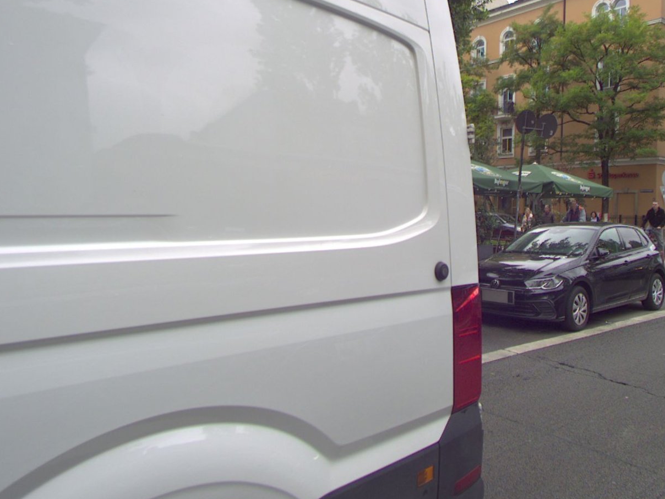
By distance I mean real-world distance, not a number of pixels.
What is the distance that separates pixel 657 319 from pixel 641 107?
2626cm

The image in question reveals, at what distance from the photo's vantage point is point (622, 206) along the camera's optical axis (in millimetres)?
34152

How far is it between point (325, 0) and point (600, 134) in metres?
36.1

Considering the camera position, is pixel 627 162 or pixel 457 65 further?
pixel 627 162

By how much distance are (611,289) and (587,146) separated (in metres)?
25.6

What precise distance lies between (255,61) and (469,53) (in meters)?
0.87

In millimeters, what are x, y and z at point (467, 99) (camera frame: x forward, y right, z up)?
(2015, 517, 548)

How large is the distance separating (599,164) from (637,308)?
100ft

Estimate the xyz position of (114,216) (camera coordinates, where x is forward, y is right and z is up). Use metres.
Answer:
(1.07, -0.41, 0.06)

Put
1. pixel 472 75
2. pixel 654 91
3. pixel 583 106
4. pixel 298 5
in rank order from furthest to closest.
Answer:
pixel 654 91, pixel 583 106, pixel 472 75, pixel 298 5

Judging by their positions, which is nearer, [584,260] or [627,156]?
[584,260]

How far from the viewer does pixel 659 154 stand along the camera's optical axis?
31.7 metres

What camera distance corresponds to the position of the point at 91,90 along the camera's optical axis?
106cm

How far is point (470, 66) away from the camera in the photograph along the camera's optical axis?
1.99 meters

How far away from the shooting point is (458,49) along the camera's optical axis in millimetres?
1719

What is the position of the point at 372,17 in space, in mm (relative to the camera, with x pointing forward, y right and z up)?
(1395, 107, 583)

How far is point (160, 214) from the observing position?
1.31m

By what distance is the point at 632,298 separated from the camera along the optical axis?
8.04 metres

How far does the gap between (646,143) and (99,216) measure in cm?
3815

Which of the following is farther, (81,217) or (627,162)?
(627,162)

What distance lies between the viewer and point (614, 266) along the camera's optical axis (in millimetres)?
7564

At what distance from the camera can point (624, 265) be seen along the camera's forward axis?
7656 mm

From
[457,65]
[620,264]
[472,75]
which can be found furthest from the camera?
[620,264]
